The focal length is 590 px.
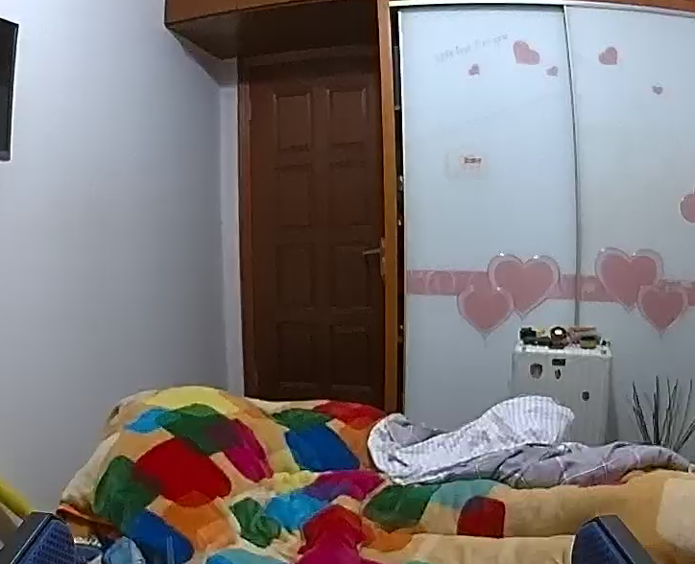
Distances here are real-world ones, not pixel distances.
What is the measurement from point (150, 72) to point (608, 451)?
7.812ft

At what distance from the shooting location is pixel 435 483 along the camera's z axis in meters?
1.052

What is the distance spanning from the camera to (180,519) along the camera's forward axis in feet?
2.902

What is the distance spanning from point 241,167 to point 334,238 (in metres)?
0.664

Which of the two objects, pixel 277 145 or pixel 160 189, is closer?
pixel 160 189

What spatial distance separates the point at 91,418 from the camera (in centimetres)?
201.6

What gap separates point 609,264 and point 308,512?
5.604ft

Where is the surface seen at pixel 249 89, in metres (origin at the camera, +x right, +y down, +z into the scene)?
(-0.535, -1.086, 3.179)

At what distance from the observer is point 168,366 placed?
103.80 inches

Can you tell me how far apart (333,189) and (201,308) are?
0.918 metres

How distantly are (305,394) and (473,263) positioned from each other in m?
1.284

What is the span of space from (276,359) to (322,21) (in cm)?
177.9

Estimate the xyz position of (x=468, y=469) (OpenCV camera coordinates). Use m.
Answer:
(0.229, 0.344, 1.050)

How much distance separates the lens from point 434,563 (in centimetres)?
82.9

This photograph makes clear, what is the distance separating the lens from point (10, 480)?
5.092 ft

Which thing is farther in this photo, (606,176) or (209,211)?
(209,211)

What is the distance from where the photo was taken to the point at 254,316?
3.224 meters

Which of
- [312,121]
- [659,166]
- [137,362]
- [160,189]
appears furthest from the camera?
[312,121]

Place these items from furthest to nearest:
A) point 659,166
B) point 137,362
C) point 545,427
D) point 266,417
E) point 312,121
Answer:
point 312,121, point 137,362, point 659,166, point 266,417, point 545,427

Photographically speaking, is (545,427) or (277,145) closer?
(545,427)

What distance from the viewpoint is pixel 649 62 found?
6.952 feet

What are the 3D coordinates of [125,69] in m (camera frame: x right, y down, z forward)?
(-0.909, -0.913, 2.258)

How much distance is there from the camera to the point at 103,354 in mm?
2123
